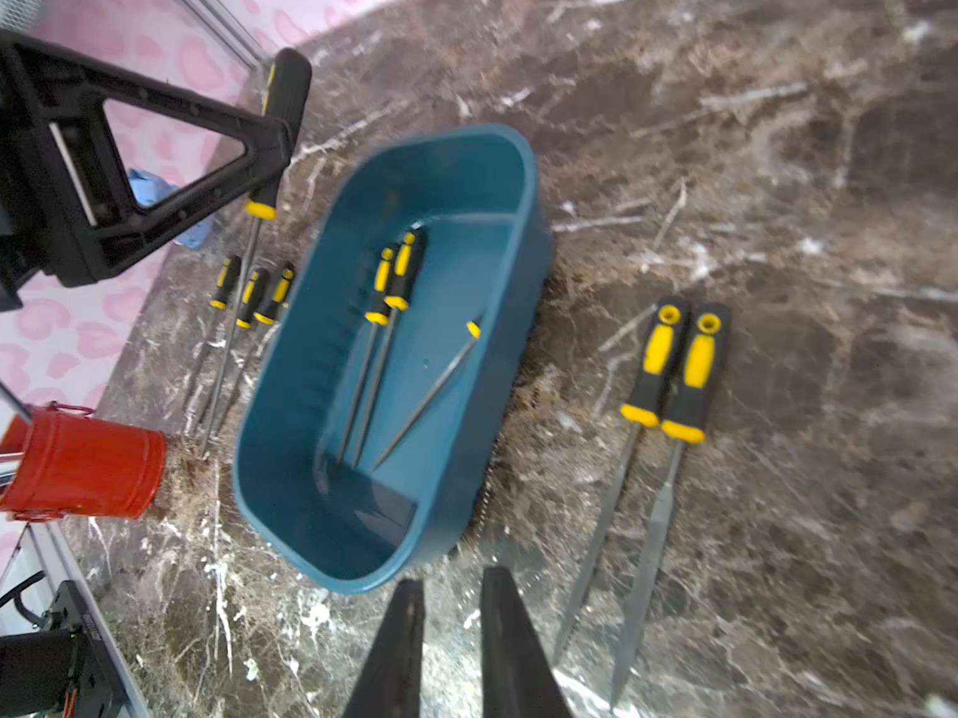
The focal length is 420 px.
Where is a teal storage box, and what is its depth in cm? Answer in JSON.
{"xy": [357, 522], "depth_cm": 28.0}
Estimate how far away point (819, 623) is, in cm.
15.6
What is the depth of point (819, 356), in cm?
17.9
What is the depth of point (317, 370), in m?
0.32
